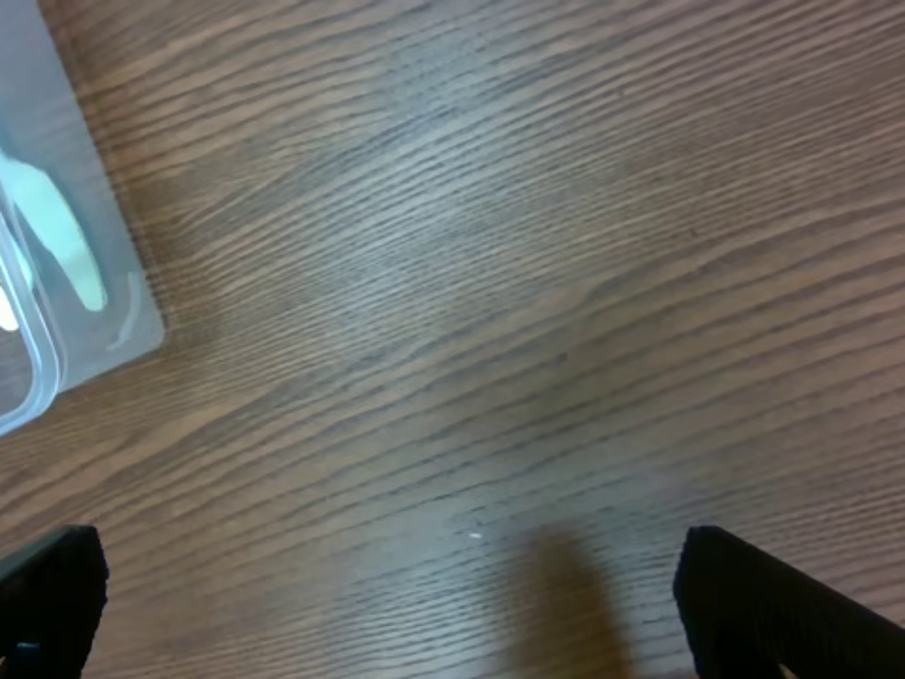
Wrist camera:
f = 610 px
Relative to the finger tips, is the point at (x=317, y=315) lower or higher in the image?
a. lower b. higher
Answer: b
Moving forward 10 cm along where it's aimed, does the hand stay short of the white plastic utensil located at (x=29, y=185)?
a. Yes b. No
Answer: a
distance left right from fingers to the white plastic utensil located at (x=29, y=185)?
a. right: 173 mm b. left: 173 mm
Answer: b
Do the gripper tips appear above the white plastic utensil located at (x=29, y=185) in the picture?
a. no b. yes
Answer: a
